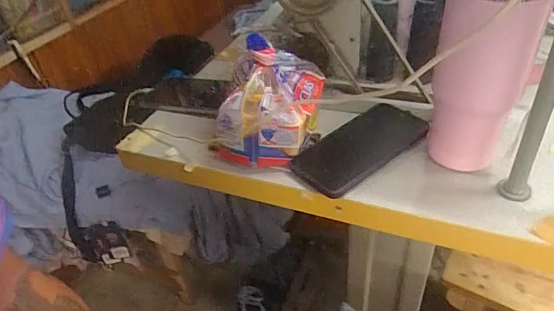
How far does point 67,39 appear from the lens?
1.069 metres

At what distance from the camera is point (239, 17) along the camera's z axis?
1339 mm

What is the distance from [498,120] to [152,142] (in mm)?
404

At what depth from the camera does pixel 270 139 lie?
1.489ft

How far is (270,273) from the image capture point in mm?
1213

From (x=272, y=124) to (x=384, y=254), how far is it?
0.292 metres

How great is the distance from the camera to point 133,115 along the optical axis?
2.063 ft

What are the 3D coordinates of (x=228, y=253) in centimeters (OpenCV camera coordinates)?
(-11.9, 23.8, 100.2)

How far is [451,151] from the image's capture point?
1.445 ft

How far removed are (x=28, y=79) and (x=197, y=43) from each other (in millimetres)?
406

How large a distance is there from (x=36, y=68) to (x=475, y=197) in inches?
38.10

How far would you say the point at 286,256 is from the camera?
125.8cm

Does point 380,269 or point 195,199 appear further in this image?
point 195,199

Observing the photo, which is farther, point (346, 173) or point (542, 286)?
point (542, 286)

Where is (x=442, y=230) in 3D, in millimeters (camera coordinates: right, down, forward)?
(163, 74, 406)

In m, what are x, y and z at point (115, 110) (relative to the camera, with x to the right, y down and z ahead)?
(-0.358, -0.100, 0.915)

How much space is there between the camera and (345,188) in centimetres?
43.1

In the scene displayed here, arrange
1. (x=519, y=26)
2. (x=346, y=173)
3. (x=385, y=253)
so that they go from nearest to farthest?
(x=519, y=26), (x=346, y=173), (x=385, y=253)

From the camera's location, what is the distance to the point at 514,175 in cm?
40.5

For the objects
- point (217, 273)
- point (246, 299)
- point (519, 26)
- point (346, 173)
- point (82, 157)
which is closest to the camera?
point (519, 26)

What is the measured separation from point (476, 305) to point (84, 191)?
73.6 cm

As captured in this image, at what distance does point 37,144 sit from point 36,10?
1.109 ft

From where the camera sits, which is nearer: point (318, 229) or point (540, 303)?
point (540, 303)
